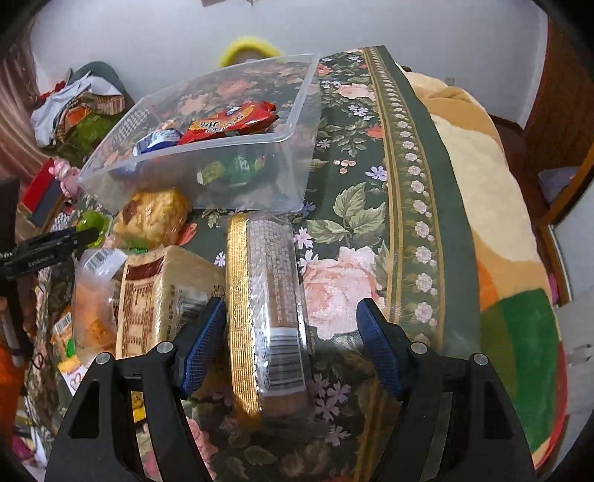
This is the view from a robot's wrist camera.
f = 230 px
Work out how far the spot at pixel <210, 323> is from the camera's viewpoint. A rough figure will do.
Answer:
about 9cm
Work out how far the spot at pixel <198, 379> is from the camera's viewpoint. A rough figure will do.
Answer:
about 7cm
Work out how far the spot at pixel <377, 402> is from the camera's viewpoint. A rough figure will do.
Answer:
about 9cm
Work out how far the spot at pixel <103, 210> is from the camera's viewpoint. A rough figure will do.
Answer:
about 25cm
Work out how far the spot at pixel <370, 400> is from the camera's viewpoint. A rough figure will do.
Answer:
about 9cm
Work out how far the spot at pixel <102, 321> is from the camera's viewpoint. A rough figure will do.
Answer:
about 8cm
